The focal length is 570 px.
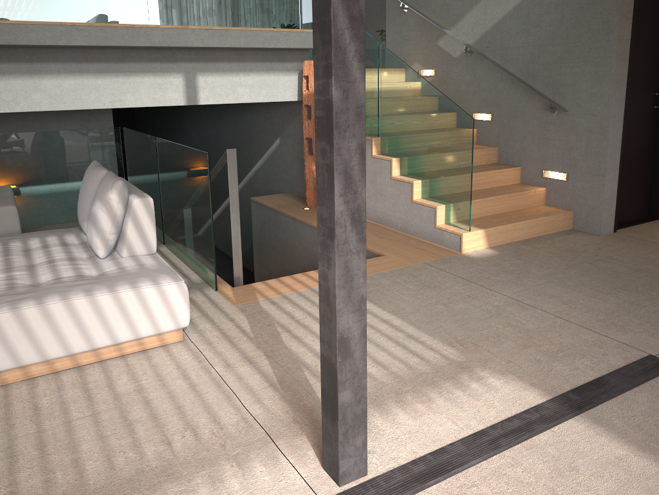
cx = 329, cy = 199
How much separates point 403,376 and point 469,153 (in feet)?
7.72

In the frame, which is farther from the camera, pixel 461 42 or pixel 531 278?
pixel 461 42

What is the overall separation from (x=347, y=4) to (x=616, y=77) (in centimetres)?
402

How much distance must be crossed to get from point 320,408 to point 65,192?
4452 mm

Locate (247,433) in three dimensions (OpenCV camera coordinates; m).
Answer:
(-0.34, 0.98, 2.39)

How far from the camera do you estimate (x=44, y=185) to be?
5826 mm

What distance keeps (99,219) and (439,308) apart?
7.19 feet

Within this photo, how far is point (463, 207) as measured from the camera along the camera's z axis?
189 inches

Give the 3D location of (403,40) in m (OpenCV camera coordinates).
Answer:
(0.95, -2.02, 7.26)

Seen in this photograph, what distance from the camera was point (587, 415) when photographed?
2503 mm

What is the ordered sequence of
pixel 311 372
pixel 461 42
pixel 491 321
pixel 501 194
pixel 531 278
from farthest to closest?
pixel 461 42 > pixel 501 194 > pixel 531 278 > pixel 491 321 > pixel 311 372

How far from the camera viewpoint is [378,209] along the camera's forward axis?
5732mm

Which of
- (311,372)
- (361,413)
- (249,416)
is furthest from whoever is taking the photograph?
(311,372)

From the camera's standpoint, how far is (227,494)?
204 cm

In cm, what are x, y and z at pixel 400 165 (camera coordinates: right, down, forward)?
(68, -32, 547)

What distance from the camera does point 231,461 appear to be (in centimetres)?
221

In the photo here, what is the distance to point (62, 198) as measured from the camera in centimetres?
593

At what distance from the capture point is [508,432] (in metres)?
2.35

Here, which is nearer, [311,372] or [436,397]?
[436,397]

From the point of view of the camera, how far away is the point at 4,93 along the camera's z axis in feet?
16.6

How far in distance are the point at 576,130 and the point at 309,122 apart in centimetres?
275

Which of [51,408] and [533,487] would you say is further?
[51,408]

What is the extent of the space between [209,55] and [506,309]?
13.1ft
